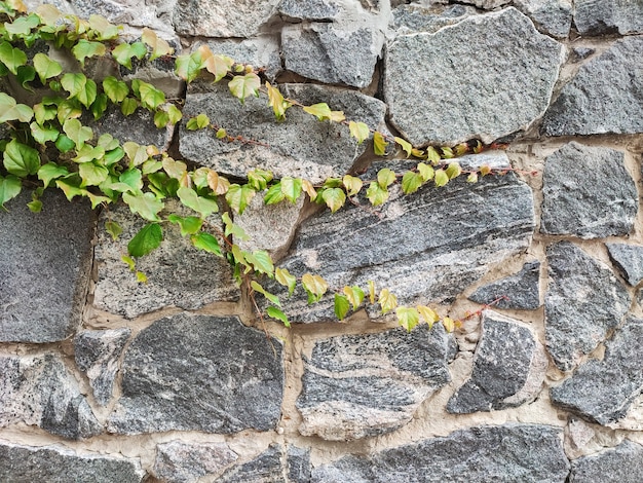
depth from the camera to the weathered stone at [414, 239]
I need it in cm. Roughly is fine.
125
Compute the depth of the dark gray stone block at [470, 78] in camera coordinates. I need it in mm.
1258
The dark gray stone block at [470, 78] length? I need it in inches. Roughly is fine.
11
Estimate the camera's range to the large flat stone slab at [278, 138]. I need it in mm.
1242
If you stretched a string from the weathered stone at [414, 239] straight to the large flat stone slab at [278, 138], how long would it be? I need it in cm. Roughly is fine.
27
